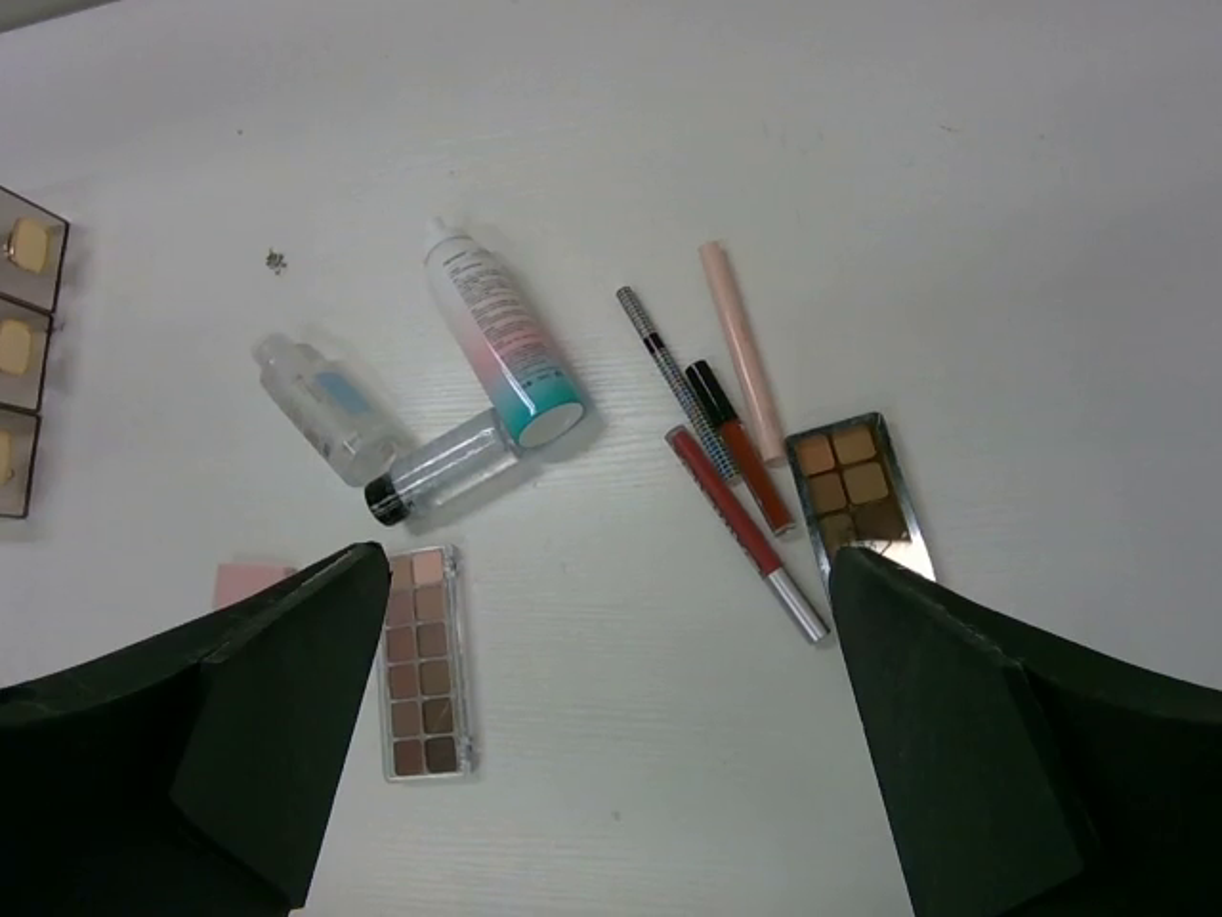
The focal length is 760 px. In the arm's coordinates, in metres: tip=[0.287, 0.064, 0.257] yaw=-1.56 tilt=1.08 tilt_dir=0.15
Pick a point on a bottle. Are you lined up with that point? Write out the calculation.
Bottle: at (506, 348)
Going straight down, the gripper lands at: (743, 592)
Gap right in the image: about -0.117 m
Gap up in the image: about 0.129 m
Image right, in the arm's axes = (cos(yaw), sin(yaw)) = (cos(-1.56), sin(-1.56)) = (0.011, -1.000)
Image up, in the arm's axes = (-sin(yaw), cos(yaw)) = (1.000, 0.011)
Move = gap right * image right + gap up * image up = -0.117 * (0.011, -1.000) + 0.129 * (1.000, 0.011) = (0.128, 0.118) m
Goal = tip + move = (0.287, 0.064) + (0.128, 0.118) = (0.415, 0.182) m
Length of the move = sqrt(0.128^2 + 0.118^2) = 0.174 m
Lined up (within 0.02 m)? 0.174 >= 0.02, so no
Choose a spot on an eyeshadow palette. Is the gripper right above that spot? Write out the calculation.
Eyeshadow palette: at (846, 469)
Going straight down, the gripper lands at: (743, 592)
Gap right in the image: about 0.055 m
Gap up in the image: about 0.061 m
Image right, in the arm's axes = (cos(yaw), sin(yaw)) = (cos(-1.56), sin(-1.56)) = (0.011, -1.000)
Image up, in the arm's axes = (-sin(yaw), cos(yaw)) = (1.000, 0.011)
Move = gap right * image right + gap up * image up = 0.055 * (0.011, -1.000) + 0.061 * (1.000, 0.011) = (0.062, -0.054) m
Goal = tip + move = (0.287, 0.064) + (0.062, -0.054) = (0.349, 0.010) m
Length of the move = sqrt(0.062^2 + (-0.054)^2) = 0.082 m
Lined up (within 0.02 m)? 0.082 >= 0.02, so no
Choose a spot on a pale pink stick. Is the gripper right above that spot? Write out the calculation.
Pale pink stick: at (760, 409)
Going straight down, the gripper lands at: (743, 592)
Gap right in the image: about 0.014 m
Gap up in the image: about 0.095 m
Image right, in the arm's axes = (cos(yaw), sin(yaw)) = (cos(-1.56), sin(-1.56)) = (0.011, -1.000)
Image up, in the arm's axes = (-sin(yaw), cos(yaw)) = (1.000, 0.011)
Move = gap right * image right + gap up * image up = 0.014 * (0.011, -1.000) + 0.095 * (1.000, 0.011) = (0.095, -0.013) m
Goal = tip + move = (0.287, 0.064) + (0.095, -0.013) = (0.382, 0.051) m
Length of the move = sqrt(0.095^2 + (-0.013)^2) = 0.096 m
Lined up (within 0.02 m)? 0.096 >= 0.02, so no
